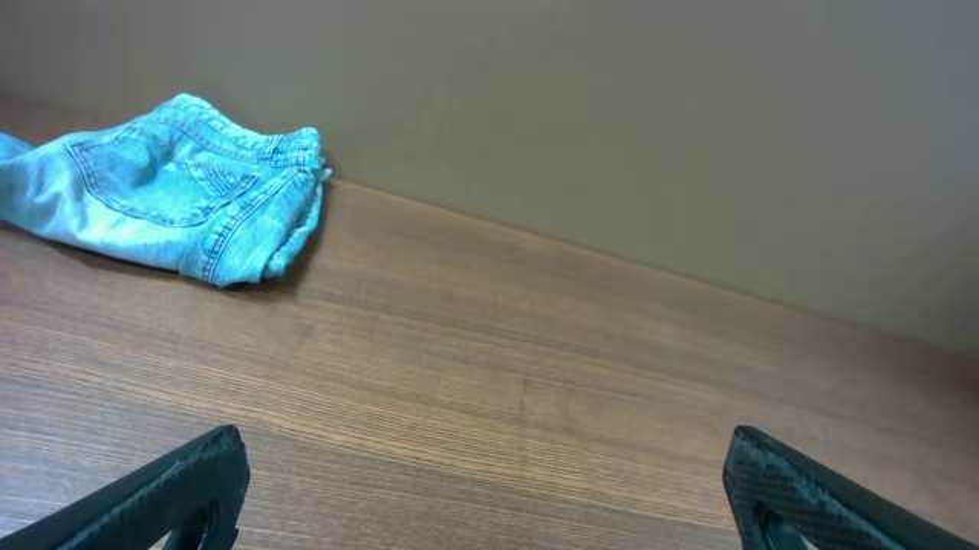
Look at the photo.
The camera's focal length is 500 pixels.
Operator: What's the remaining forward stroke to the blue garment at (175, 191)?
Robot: 342 millimeters
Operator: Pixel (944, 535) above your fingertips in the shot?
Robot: no
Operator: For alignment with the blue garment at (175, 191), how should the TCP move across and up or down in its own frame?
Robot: 273 millimeters to the left / 49 millimeters down
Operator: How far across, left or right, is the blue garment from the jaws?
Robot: 273 millimeters to the left
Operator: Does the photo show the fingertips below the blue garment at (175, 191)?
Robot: yes
